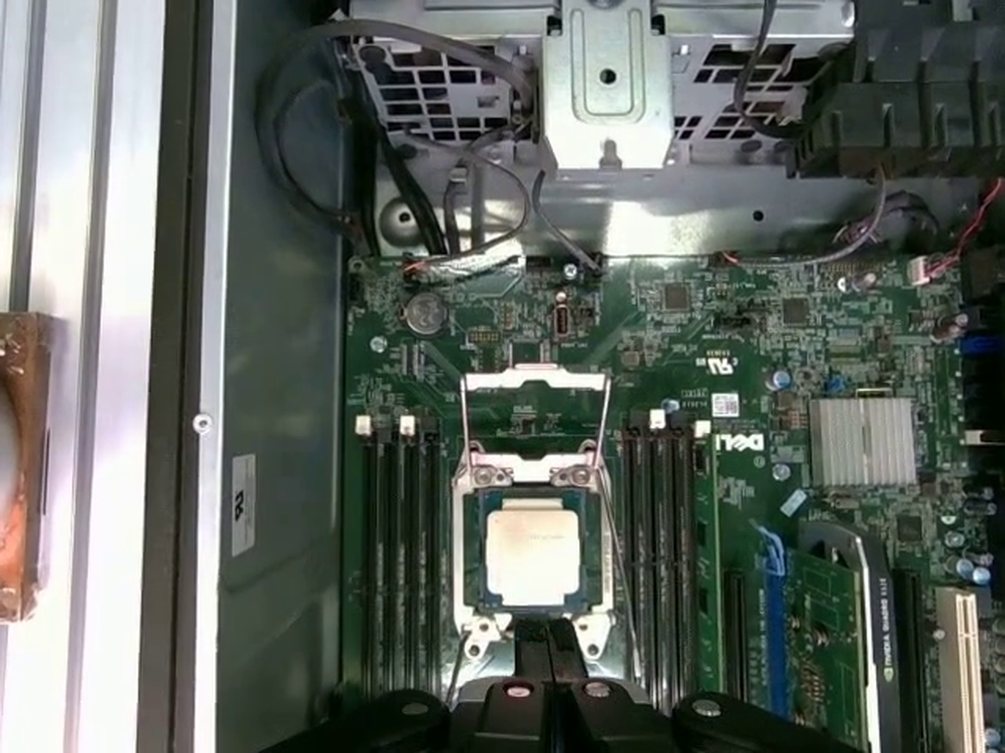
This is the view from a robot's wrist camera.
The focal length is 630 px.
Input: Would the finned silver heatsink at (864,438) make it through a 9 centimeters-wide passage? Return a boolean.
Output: true
